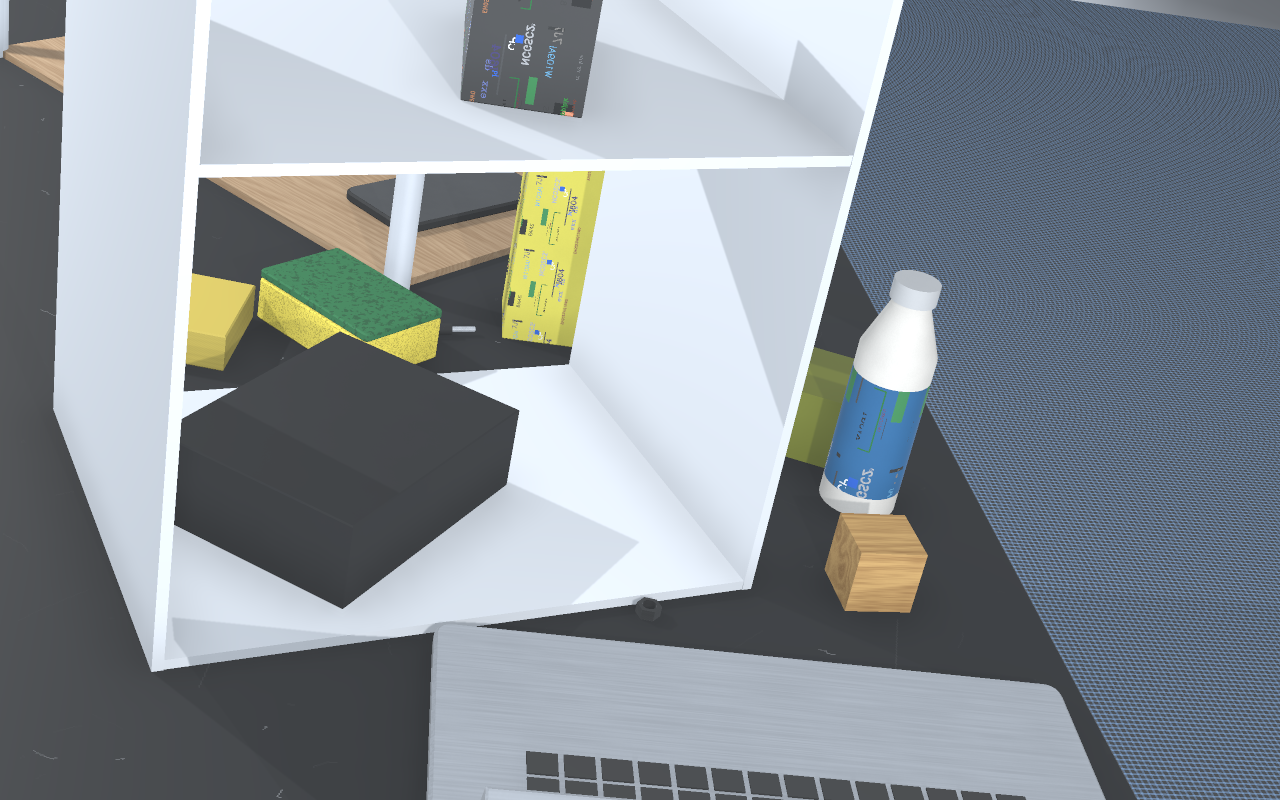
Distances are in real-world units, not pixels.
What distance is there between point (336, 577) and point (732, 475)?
0.249 metres

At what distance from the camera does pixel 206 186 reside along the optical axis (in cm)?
145.5

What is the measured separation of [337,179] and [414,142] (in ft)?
2.089

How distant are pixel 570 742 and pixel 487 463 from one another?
0.735 feet

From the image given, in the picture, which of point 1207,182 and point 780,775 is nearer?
point 780,775

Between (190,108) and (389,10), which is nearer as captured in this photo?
(190,108)

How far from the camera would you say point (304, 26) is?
98.7cm

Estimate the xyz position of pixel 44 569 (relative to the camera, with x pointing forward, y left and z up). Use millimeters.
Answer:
(1001, 322, -92)

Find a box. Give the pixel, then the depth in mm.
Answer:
[339,465], 1030 mm

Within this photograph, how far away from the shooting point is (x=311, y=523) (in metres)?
0.994

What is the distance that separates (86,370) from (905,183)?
3.372m

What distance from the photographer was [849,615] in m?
1.103

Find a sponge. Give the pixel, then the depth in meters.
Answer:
(347, 305), 1.244 meters

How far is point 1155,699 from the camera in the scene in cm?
265.1

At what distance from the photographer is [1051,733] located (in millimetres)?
1018

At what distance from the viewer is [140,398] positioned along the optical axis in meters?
0.921

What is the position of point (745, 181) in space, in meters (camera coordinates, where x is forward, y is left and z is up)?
(1.068, -0.061, 0.126)

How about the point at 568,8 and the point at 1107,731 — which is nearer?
the point at 568,8

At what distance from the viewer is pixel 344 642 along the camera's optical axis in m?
0.991
